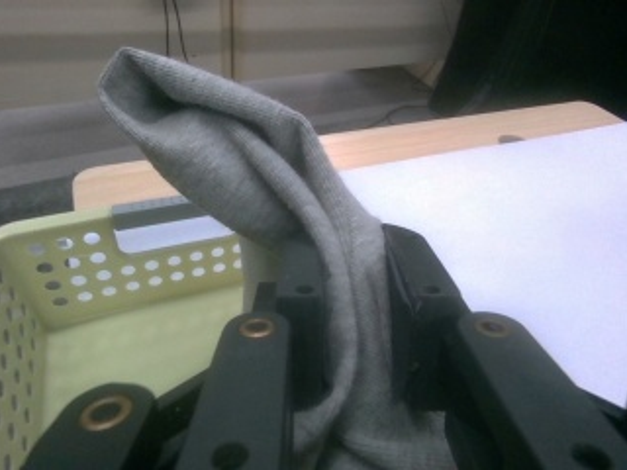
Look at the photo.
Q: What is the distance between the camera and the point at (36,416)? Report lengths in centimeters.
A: I'd estimate 22.9 cm.
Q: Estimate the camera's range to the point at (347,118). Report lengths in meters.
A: 1.845 m, roughly.
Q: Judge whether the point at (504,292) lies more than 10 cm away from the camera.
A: yes
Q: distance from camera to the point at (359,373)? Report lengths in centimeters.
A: Estimated at 9.0 cm.
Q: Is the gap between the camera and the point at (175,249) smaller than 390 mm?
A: yes
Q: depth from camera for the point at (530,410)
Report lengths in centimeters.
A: It's roughly 5.4 cm from the lens.
